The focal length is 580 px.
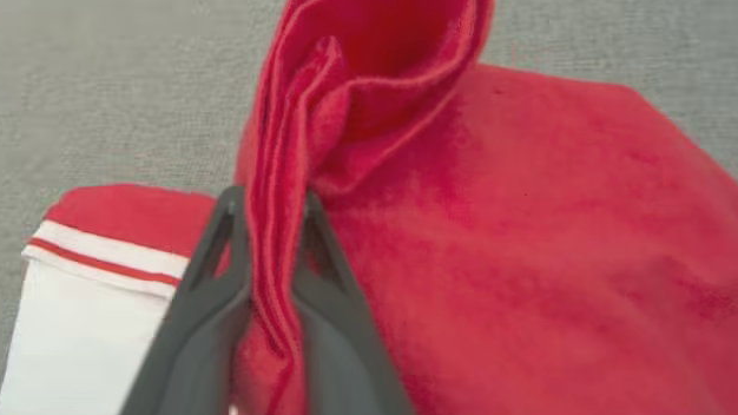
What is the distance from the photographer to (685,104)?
216mm

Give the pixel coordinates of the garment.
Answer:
[367,39]

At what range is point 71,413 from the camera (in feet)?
0.617

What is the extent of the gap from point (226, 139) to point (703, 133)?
0.554ft

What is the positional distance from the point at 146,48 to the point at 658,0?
23.7cm

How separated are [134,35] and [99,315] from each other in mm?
176

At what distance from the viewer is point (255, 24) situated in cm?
29.0

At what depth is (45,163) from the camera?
262mm

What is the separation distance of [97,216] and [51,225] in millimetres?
22

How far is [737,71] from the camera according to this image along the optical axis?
0.220 meters

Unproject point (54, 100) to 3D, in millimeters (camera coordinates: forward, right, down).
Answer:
(290, -169, -57)

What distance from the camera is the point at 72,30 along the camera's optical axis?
330mm

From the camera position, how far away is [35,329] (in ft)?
0.674

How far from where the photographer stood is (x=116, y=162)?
0.252m

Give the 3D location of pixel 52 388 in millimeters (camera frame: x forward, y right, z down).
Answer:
(193, -110, 65)
